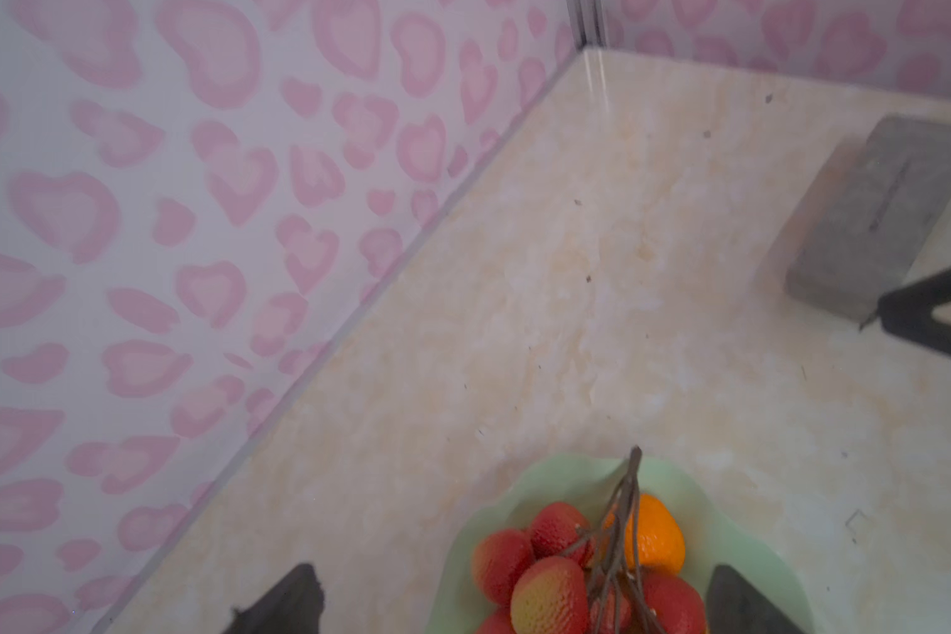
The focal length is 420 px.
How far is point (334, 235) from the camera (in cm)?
47.2
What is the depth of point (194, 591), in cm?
41.7
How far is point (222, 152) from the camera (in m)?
0.368
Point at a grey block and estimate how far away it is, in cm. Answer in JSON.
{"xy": [870, 234], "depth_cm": 30.7}
